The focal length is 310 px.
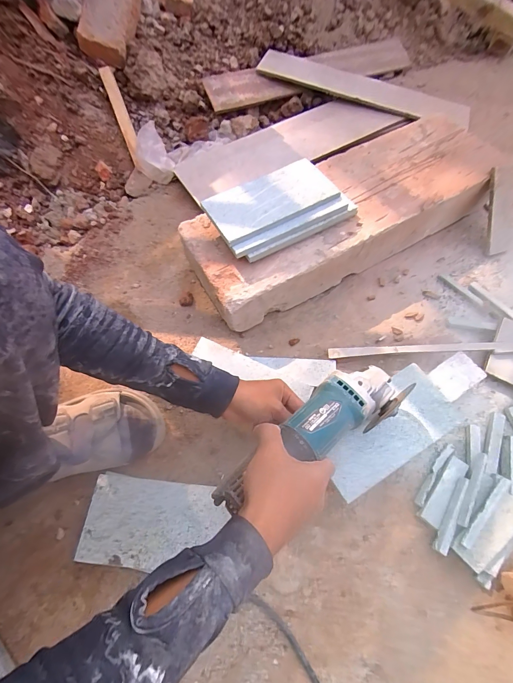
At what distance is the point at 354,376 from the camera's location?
0.376 meters

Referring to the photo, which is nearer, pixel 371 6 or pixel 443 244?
pixel 443 244

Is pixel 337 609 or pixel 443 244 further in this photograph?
pixel 443 244

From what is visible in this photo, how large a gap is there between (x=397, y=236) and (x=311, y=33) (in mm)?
762

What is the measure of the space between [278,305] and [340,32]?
89.8cm

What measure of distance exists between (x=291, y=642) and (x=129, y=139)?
96.8 centimetres

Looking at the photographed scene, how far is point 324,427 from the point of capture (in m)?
0.339

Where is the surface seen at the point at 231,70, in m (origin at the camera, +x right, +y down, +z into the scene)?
(-0.067, -0.720, 0.833)

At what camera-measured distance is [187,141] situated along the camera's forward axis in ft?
2.595

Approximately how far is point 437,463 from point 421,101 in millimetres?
882

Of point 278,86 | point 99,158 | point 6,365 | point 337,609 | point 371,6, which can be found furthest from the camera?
point 371,6

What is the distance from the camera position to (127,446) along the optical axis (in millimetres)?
438

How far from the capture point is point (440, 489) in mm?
429

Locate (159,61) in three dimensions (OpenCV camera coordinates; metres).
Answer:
(-0.236, -0.683, 0.764)

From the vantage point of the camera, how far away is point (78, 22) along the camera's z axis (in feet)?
2.263

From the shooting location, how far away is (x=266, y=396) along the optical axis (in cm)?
40.4

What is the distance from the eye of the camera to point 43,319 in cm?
16.5

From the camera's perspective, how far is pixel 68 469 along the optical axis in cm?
41.1

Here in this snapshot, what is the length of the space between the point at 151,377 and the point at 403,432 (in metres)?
0.339

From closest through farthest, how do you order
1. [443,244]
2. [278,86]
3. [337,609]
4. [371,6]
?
[337,609] < [443,244] < [278,86] < [371,6]

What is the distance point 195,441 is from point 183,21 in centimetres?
102.3

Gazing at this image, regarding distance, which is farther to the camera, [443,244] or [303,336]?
[443,244]

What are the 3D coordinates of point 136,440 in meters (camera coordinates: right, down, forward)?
(-0.171, 0.142, 0.450)
